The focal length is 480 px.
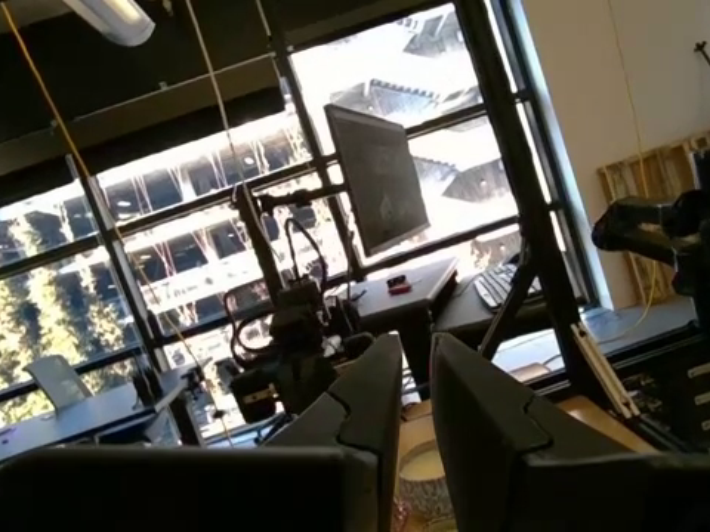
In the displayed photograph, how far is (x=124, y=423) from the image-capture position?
6.704 feet

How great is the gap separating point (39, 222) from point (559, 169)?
373.2 centimetres

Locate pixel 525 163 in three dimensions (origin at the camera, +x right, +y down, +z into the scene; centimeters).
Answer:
(25.0, -15.0, 69.4)

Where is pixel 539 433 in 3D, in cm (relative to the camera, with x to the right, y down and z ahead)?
(2.4, 2.2, 6.1)

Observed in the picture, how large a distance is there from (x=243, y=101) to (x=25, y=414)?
2755mm

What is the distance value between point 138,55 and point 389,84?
1669 millimetres

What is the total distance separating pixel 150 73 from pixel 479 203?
7.860 ft

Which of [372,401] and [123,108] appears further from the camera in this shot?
[123,108]

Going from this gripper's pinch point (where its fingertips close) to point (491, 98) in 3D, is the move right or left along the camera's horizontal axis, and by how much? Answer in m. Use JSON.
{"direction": "right", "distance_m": 0.185}

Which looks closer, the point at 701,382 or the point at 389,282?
the point at 701,382

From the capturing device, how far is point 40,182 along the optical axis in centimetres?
329.8

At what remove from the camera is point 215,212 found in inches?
133.79

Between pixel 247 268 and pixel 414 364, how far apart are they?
2.432 meters

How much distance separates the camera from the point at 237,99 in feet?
10.898

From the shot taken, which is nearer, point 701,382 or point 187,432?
point 701,382

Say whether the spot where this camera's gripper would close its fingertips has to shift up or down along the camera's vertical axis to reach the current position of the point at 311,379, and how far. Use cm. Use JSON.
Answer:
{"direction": "down", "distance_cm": 11.7}

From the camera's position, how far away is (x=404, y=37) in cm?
335.4

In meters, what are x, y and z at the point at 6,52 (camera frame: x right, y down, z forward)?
(-2.194, -1.347, 3.061)

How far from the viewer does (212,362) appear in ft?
11.409

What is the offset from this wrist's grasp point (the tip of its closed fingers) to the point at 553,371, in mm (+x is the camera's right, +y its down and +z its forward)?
(336, 165, 716)

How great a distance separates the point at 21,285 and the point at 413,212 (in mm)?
3180

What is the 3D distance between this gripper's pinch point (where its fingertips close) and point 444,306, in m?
1.298

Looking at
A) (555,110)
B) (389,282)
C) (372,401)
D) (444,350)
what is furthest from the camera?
(555,110)

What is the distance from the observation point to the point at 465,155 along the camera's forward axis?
3.432 meters

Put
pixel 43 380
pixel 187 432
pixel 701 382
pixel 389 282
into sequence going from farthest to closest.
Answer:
pixel 43 380 → pixel 187 432 → pixel 389 282 → pixel 701 382

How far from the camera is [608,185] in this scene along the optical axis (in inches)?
133.02

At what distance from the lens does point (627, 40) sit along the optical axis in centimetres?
327.6
